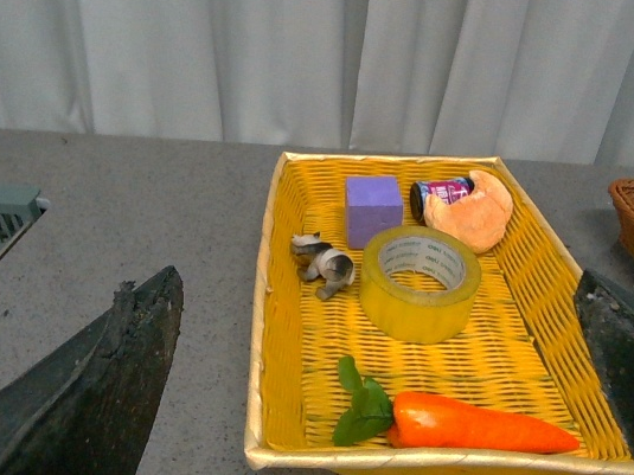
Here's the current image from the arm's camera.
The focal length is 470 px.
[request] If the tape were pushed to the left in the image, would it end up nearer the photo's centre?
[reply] yes
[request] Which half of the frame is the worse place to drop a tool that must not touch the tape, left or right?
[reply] right
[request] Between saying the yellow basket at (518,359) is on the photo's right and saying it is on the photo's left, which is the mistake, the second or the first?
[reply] the second
